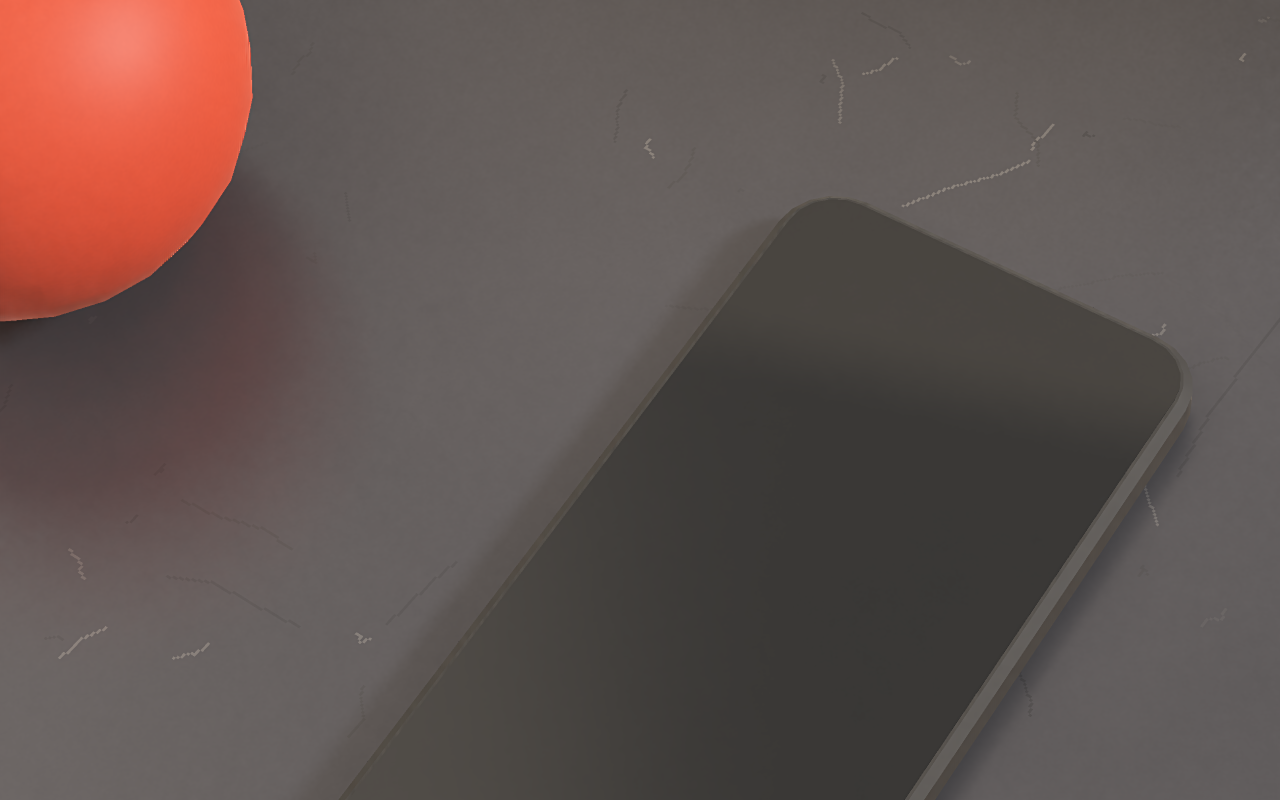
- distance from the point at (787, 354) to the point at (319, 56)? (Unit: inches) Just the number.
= 4.2
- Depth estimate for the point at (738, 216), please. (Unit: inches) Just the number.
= 26.5
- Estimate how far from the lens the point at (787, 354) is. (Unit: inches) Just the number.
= 25.5
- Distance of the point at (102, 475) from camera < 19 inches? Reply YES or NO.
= NO.
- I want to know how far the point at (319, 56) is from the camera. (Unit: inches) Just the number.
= 27.5
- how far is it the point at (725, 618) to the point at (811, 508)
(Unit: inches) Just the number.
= 0.9
